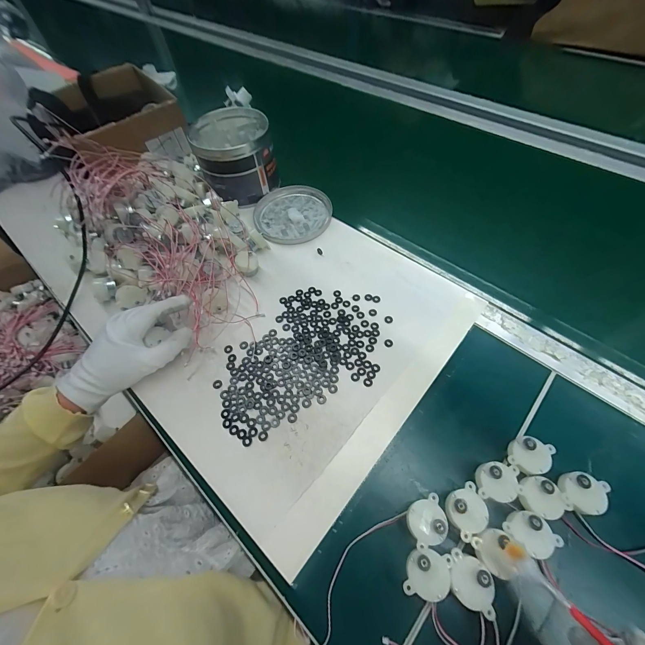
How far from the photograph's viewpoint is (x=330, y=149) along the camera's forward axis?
117.8cm

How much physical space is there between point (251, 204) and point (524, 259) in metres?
0.743

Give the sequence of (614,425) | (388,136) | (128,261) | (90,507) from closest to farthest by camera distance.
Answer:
(90,507) < (614,425) < (128,261) < (388,136)

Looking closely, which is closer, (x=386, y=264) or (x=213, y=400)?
(x=213, y=400)

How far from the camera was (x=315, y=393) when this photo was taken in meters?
0.332

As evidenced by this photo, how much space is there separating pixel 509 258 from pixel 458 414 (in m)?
0.690

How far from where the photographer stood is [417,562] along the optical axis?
0.761 ft

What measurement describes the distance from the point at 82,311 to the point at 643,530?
2.197 ft

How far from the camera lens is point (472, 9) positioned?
864 mm

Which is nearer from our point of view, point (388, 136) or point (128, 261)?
point (128, 261)

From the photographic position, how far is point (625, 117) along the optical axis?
0.772m

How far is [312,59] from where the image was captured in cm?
84.4

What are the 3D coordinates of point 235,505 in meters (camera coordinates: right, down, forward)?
(-0.085, 0.177, 0.278)

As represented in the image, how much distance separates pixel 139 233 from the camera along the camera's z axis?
0.428 m

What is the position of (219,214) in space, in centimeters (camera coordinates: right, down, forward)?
(-16.7, -17.6, 46.7)

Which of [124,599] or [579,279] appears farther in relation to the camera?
[579,279]

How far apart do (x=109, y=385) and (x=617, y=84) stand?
4.265ft

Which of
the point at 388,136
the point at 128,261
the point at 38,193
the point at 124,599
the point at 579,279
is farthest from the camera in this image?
the point at 388,136

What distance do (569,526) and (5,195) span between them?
966 mm

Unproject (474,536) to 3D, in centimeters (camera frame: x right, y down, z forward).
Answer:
(12.6, 17.8, 23.9)

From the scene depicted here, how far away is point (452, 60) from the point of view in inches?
37.90

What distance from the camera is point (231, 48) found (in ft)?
3.033

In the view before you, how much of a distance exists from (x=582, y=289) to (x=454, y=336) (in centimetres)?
63.6
